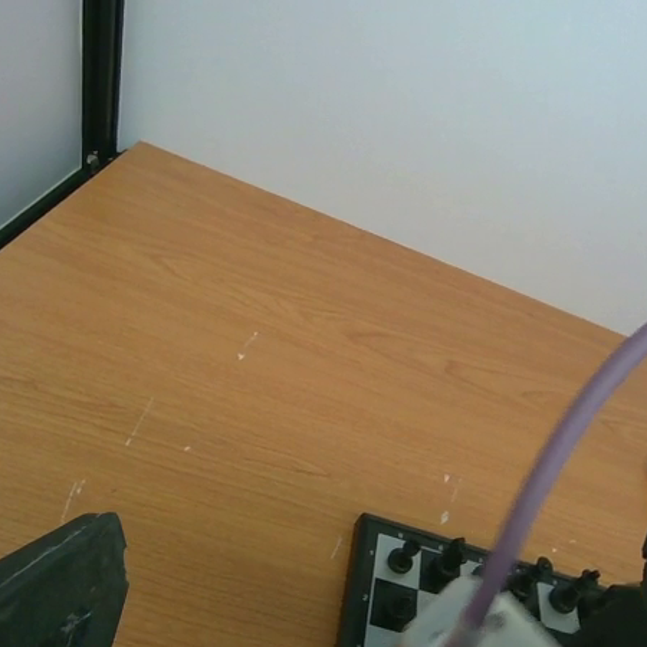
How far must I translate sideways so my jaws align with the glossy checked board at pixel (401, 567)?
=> Right 1 cm
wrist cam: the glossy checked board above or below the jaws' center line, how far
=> Down 22 cm
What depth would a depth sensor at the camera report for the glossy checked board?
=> Approx. 38 cm
